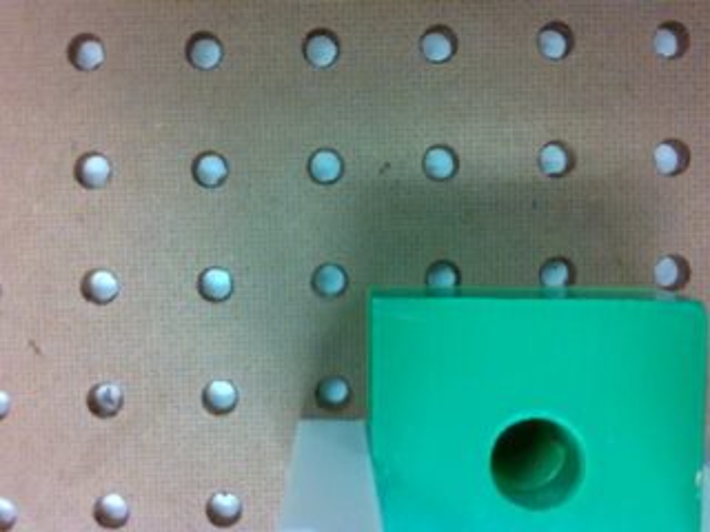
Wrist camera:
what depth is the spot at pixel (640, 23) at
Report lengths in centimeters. about 14.6 centimeters
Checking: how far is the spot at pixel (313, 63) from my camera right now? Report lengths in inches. about 5.8 inches
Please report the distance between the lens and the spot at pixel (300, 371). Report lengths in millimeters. about 149 millimeters
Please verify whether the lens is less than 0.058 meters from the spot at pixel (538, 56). no
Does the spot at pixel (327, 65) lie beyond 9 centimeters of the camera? yes
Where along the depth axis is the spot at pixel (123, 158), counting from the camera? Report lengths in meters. about 0.146 meters
